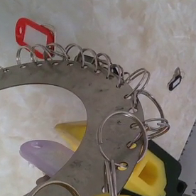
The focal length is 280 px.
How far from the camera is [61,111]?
39.7 centimetres

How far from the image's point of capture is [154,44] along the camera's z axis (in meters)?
0.520

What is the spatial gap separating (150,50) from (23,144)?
292 mm

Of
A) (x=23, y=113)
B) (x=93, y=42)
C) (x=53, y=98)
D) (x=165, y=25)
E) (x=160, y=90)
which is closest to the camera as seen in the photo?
(x=23, y=113)

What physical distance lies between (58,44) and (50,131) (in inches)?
4.78

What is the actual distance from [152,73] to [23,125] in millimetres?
283

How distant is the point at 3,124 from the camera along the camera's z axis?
0.338 metres

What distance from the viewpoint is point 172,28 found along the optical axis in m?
0.550

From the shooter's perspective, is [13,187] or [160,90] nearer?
[13,187]

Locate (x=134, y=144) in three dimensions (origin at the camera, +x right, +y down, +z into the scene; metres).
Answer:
(0.018, 0.023, 0.137)

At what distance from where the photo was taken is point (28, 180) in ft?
1.251

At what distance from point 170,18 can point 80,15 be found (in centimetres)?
22.9

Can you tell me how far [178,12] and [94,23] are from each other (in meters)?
0.232

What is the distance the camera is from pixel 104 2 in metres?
0.408

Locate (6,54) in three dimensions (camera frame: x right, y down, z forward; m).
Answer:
(-0.103, -0.049, 0.321)

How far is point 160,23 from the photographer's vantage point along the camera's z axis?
51.8 cm

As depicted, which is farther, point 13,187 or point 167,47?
point 167,47

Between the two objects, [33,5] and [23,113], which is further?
[23,113]

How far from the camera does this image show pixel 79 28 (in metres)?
0.387

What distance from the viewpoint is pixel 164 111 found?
1.973 feet

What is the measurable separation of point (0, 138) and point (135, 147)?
0.244 meters

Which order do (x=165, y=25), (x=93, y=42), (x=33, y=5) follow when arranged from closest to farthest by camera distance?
(x=33, y=5) → (x=93, y=42) → (x=165, y=25)

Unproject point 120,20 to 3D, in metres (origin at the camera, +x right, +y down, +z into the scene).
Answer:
(0.037, -0.122, 0.441)
